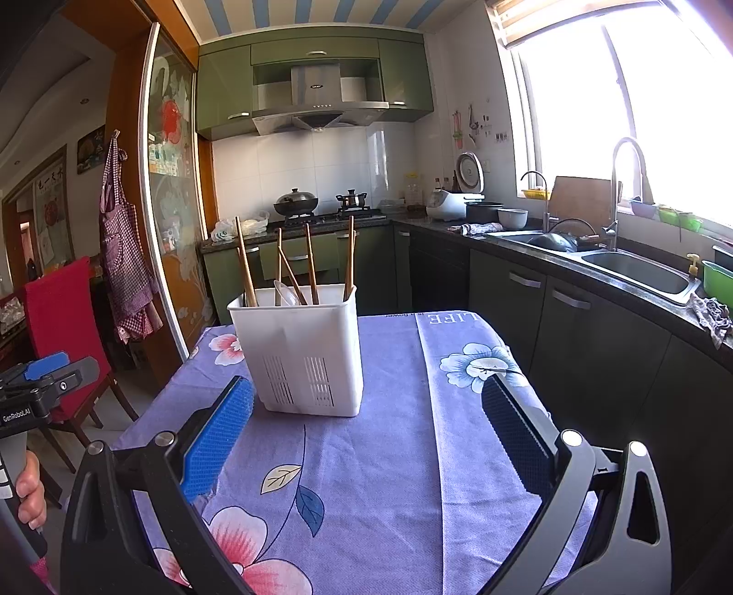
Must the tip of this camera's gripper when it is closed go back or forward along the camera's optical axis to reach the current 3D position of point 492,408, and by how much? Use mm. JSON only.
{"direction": "back", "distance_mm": 33}

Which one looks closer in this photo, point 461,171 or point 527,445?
point 527,445

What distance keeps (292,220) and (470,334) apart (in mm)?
1695

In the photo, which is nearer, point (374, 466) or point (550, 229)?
point (374, 466)

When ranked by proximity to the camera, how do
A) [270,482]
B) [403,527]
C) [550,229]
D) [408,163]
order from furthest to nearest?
1. [408,163]
2. [550,229]
3. [270,482]
4. [403,527]

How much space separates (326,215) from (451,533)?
7.299 ft

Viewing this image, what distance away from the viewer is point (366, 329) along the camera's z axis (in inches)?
22.00

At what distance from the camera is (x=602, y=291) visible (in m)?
0.469

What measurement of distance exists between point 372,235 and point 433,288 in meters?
0.618

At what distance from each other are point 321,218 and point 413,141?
117.4cm

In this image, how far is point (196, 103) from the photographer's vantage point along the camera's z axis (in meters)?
1.348

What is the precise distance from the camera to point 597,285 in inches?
18.90

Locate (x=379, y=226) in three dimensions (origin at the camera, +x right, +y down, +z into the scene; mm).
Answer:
(99, -492, 1798)

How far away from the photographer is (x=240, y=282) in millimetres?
1706

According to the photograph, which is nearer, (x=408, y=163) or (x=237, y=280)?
(x=237, y=280)

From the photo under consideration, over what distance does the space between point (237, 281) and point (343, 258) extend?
706mm

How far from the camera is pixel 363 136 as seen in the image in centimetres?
208.4

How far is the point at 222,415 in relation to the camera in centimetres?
8.3

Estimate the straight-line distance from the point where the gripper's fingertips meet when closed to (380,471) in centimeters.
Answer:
18.8

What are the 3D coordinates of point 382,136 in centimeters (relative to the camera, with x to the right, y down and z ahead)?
(15.4, -141.9, 212.0)

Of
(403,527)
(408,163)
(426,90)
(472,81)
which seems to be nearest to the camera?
(403,527)

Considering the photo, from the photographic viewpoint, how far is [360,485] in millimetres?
240

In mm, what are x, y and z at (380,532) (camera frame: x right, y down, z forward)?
(14, 203, 187)

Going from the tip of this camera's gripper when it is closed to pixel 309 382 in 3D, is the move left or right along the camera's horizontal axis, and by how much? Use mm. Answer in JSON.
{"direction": "left", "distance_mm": 65}

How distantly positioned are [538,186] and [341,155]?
60.50 inches

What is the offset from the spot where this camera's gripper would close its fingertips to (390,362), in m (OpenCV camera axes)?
(0.040, 0.060, 0.314)

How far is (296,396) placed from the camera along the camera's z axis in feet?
1.084
